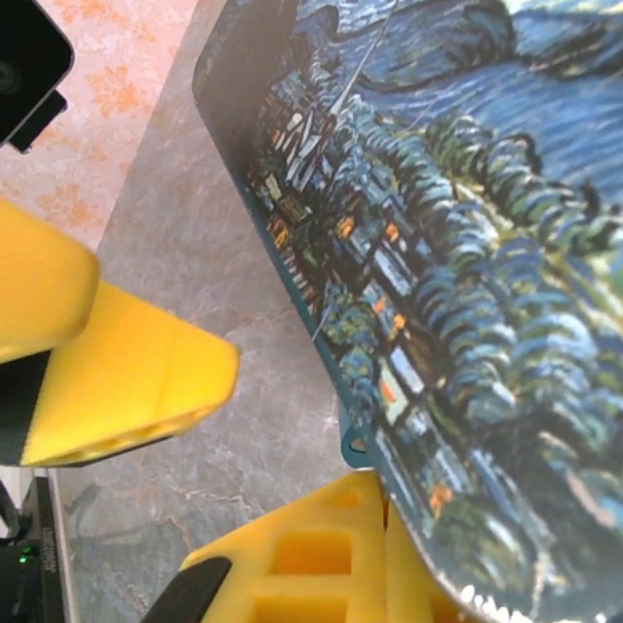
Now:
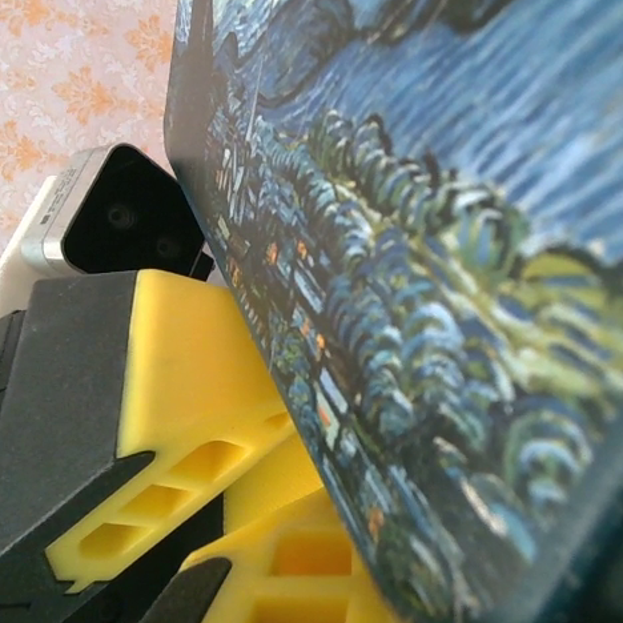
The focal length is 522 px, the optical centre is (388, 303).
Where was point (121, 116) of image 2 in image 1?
[110, 28]
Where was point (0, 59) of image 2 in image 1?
out of view
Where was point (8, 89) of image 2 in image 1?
out of view
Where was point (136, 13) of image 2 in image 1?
out of view
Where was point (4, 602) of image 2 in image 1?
out of view
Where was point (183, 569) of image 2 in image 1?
on the gripper
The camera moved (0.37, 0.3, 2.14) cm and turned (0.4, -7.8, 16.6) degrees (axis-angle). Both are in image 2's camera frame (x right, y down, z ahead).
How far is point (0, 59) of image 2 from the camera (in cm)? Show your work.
In image 1: out of view, so can't triangulate
Estimated depth ~ 51.1 cm
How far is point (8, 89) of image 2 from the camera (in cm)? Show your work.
In image 1: out of view, so can't triangulate
Estimated depth ~ 51.7 cm
